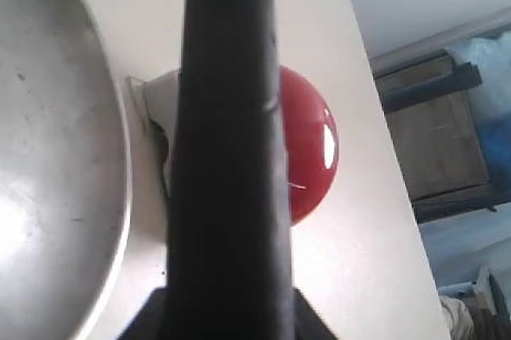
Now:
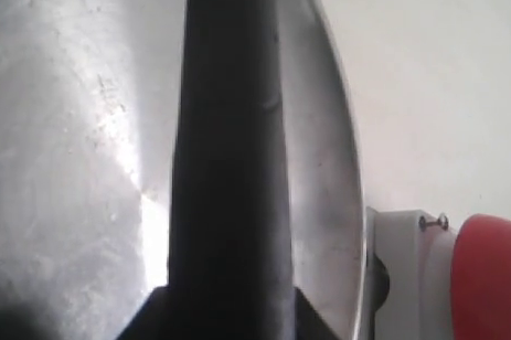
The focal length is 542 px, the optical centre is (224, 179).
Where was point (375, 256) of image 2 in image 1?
[151, 121]
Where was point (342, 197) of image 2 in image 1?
[88, 60]
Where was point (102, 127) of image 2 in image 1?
out of view
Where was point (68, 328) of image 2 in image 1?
out of view
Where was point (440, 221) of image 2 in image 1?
hidden
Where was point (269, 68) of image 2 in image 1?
moved
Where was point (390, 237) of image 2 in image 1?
[158, 100]
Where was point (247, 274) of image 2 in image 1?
moved
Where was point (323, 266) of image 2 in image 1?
[86, 127]
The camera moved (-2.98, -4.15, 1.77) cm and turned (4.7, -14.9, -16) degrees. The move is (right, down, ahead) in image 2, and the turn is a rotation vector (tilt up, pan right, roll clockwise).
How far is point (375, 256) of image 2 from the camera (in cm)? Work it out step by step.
Match in image 1: (151, 121)
Lens distortion: small
With the camera's turn undone = (151, 121) rotated by (-4.7, 14.9, 16) degrees = (304, 167)
Shift in y = 167 - 256 = -89 px
Pixels from centre = 167 - 179 = -12 px
Depth = (focal length * move down - pixels from centre * move ahead) / shift = (542 * (-4.15) - (-12) * 1.77) / (-89) = (-2249.3 - (-21.24)) / (-89) = -2228.06 / (-89) = 25.0 cm
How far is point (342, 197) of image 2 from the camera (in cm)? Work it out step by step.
Match in image 1: (88, 60)
Lens distortion: small
With the camera's turn undone = (88, 60) rotated by (-4.7, 14.9, 16) degrees = (261, 95)
Shift in y = 95 - 197 = -102 px
Pixels from centre = 95 - 179 = -84 px
Depth = (focal length * move down - pixels from centre * move ahead) / shift = (542 * (-4.15) - (-84) * 1.77) / (-102) = (-2249.3 - (-148.68)) / (-102) = -2100.62 / (-102) = 20.6 cm
